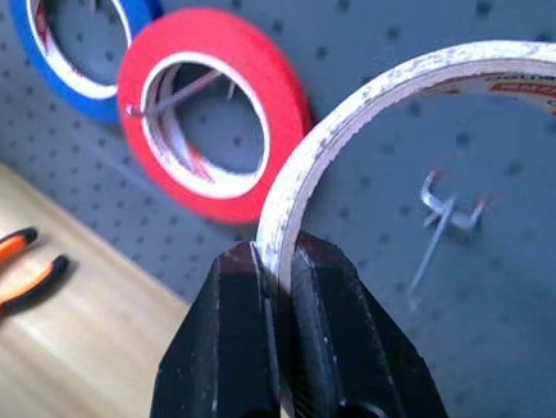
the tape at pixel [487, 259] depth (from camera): 25.8 centimeters
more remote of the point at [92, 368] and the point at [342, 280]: The point at [92, 368]
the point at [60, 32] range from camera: 30.7 centimeters
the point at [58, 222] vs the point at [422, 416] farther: The point at [58, 222]
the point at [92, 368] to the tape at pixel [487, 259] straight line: 27.5 centimeters
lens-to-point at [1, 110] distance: 40.5 centimeters
